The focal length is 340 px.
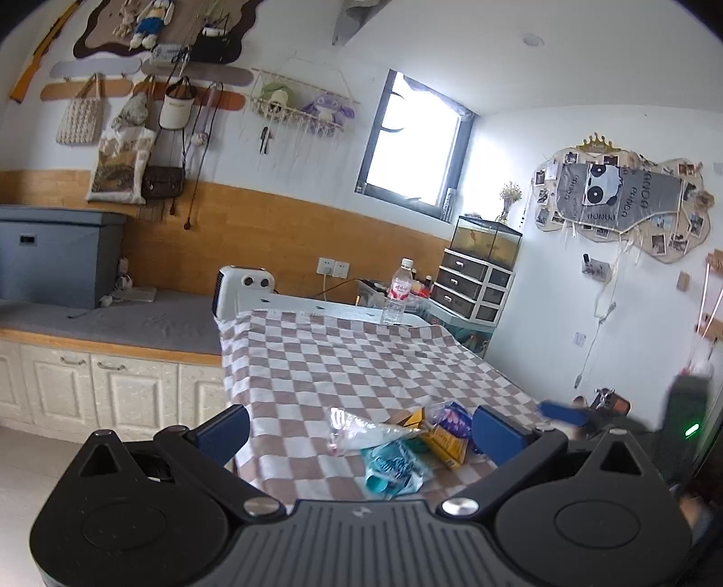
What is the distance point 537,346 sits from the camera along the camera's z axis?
1.357 metres

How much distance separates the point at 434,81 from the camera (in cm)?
149.2

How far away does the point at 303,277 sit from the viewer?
66.56 inches

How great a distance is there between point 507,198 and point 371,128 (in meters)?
0.786

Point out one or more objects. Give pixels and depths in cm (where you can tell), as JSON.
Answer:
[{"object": "wood-panelled band", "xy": [280, 244]}, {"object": "dark-framed window", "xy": [414, 140]}, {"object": "tiled floor", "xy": [27, 456]}, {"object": "wrappers", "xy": [398, 445], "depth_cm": 38.0}]

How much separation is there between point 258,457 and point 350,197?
1525 millimetres

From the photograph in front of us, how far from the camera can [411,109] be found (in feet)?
5.408

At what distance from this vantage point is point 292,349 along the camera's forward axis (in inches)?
27.42

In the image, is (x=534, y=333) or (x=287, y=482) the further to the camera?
(x=534, y=333)

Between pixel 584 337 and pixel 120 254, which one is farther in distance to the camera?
pixel 120 254

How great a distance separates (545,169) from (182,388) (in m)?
1.845

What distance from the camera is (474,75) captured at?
1273mm

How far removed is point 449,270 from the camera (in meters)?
1.615

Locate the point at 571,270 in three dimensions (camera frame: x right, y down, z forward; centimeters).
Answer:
(89.5, -25.4, 121.7)

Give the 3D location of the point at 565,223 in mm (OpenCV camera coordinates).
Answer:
(906, -472, 1240)

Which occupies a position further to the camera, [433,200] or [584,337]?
[433,200]

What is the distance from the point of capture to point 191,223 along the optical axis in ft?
4.498

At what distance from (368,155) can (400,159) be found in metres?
0.239
